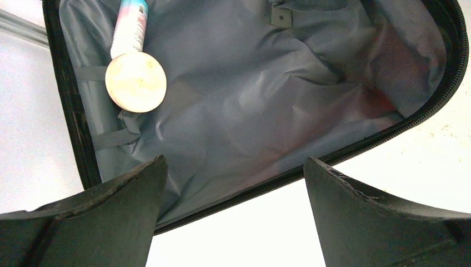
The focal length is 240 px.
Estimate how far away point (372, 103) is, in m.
0.239
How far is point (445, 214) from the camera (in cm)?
6.2
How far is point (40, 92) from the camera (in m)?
0.496
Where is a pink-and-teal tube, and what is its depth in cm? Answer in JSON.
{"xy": [130, 28], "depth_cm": 37.5}
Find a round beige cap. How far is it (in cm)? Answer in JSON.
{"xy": [135, 82], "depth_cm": 35.1}
